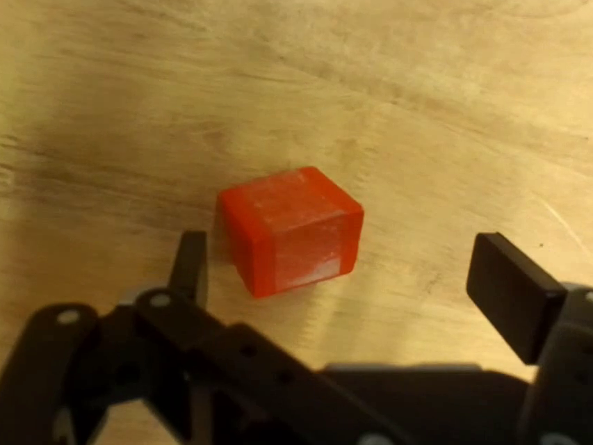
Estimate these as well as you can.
[INFO] Euclidean distance pixel x=19, y=271 to the red-orange block at x=293, y=233: 3.8 inches
[INFO] line length pixel x=520, y=255 to pixel x=569, y=256: 5.3 inches
[INFO] sensor-to-pixel x=520, y=255 distance: 5.7 inches
[INFO] distant one of pixel x=510, y=44, the red-orange block at x=293, y=233: pixel x=510, y=44
